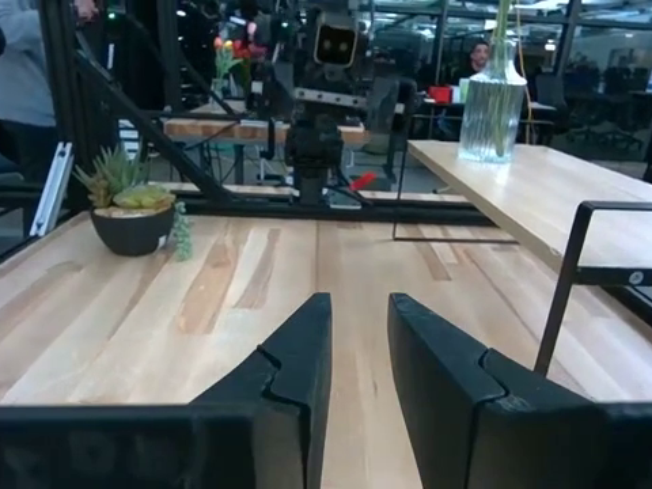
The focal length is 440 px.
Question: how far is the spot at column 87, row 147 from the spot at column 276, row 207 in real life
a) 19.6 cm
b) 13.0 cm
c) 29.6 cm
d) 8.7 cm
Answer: c)

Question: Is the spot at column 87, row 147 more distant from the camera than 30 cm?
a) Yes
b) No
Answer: a)

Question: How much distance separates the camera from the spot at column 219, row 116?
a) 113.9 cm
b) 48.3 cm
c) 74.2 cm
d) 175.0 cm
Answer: d)

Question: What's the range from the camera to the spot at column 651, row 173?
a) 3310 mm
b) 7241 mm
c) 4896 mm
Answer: a)

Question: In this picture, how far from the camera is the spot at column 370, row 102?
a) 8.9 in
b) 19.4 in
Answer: b)

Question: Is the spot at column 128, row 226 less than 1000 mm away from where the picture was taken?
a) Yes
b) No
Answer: a)

